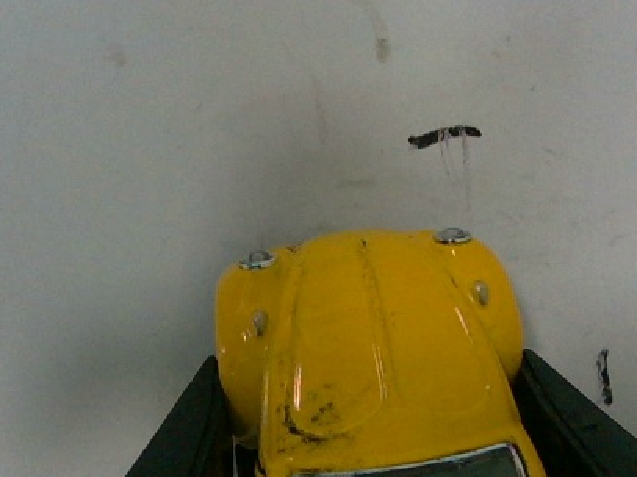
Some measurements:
camera-to-toy at [379, 388] distance: 79 millimeters
camera-to-surface at [132, 150] distance: 113 millimeters
camera-to-surface at [201, 432] distance: 79 millimeters
camera-to-surface at [509, 102] distance: 122 millimeters
camera-to-surface at [459, 89] distance: 122 millimeters
camera-to-surface at [251, 114] distance: 117 millimeters
more distant of the surface at [413, 180] / the surface at [553, 418]: The surface at [413, 180]
